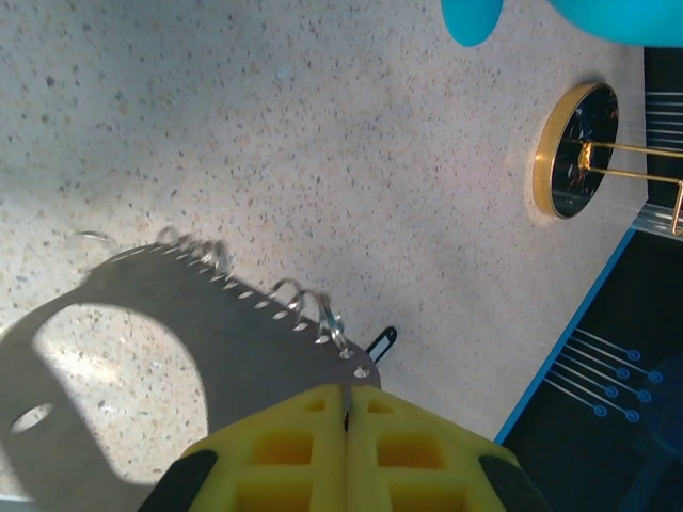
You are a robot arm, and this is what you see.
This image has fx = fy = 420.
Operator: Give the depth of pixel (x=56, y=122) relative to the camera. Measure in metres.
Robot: Roughly 0.186 metres.
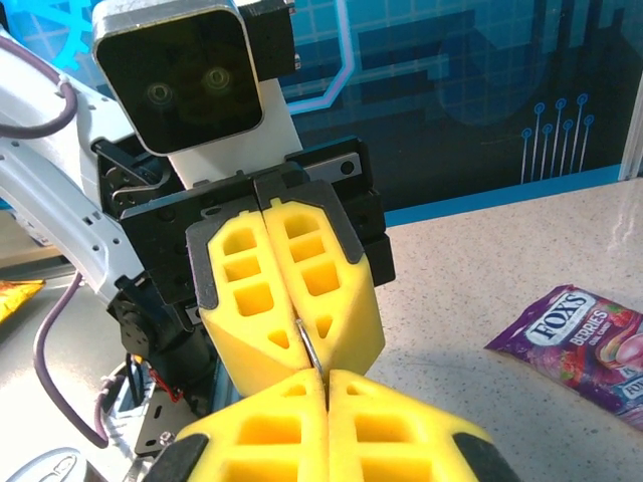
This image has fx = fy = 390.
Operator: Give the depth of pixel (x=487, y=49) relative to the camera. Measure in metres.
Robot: Roughly 0.602 metres.
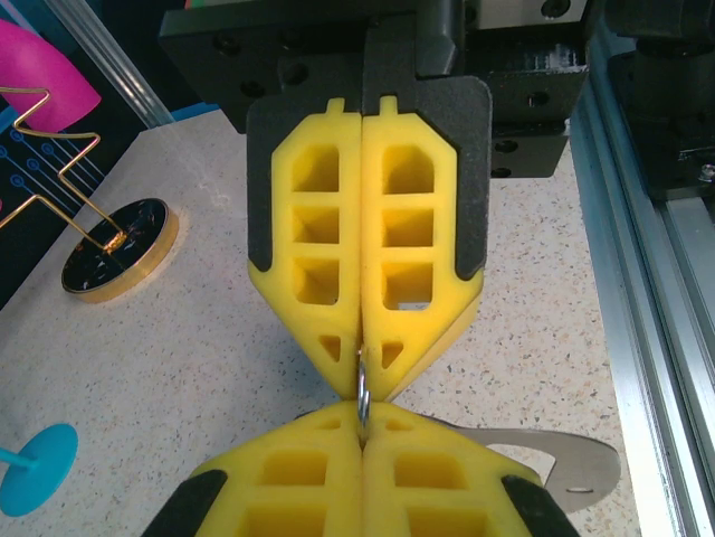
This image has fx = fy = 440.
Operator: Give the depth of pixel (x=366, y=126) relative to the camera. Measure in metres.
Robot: Roughly 0.088 metres.
